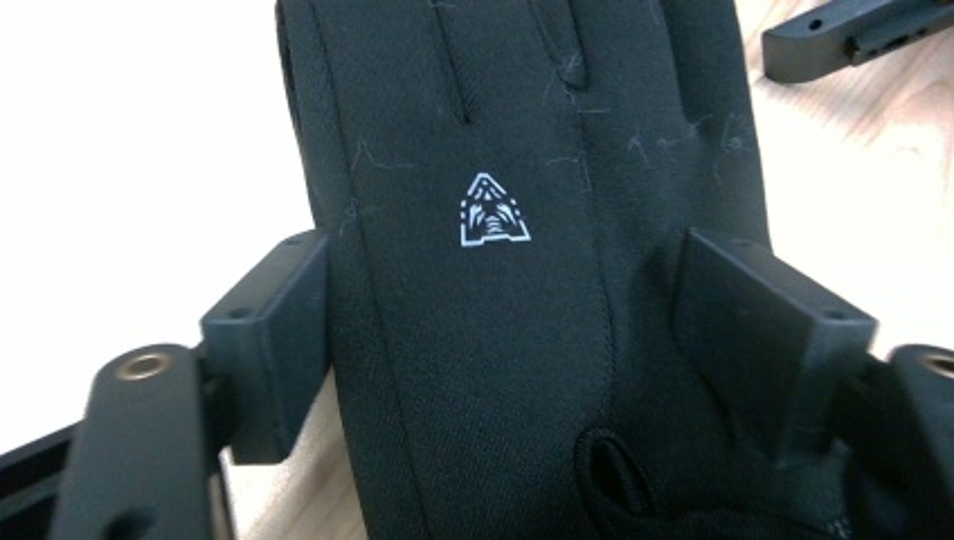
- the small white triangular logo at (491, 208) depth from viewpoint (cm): 9.7
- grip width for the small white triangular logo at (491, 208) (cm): 1.2
